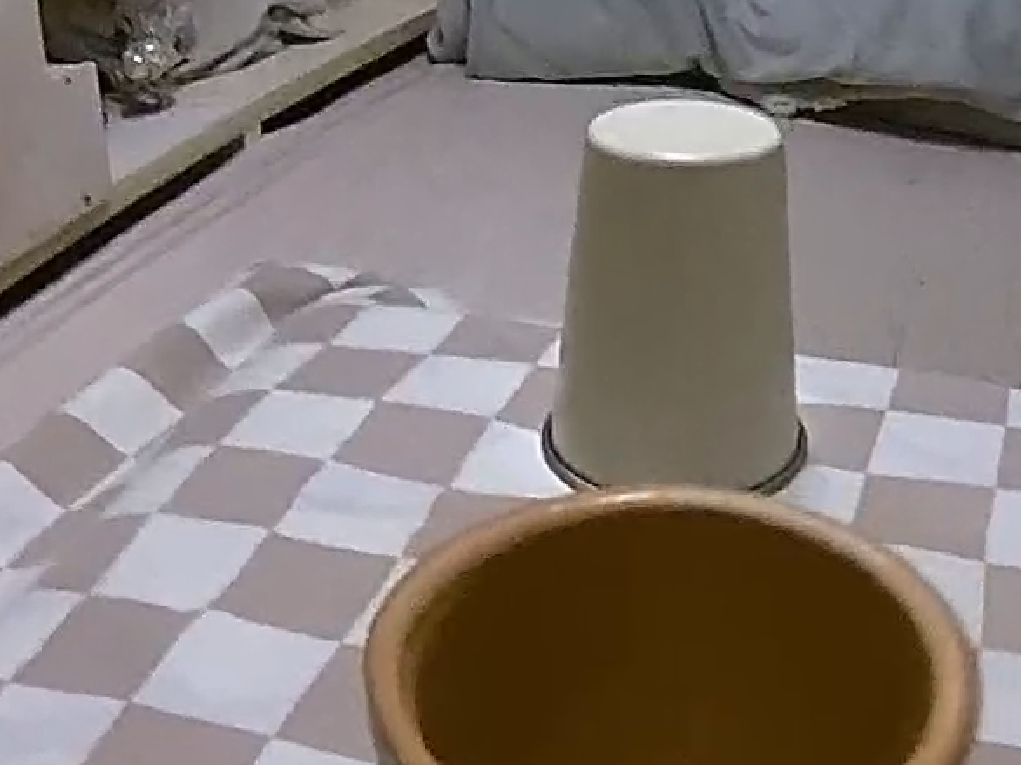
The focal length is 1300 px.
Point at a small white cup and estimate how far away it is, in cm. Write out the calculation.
Position in the image: (682, 246)
Endpoints: (569, 289), (790, 296)
Size in pixels = √((790 - 569)² + (296 - 289)²) = 221 px
True size ≈ 6.4 cm
Depth = focal length × true size / size in pixels = 1300 × 6.4 / 221 = 37.6 cm
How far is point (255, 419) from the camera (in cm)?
41.2
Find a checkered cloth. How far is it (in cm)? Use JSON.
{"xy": [91, 649], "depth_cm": 31.7}
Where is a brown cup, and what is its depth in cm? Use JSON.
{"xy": [671, 727], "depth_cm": 18.0}
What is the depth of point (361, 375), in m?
0.440
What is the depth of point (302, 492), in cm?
37.8
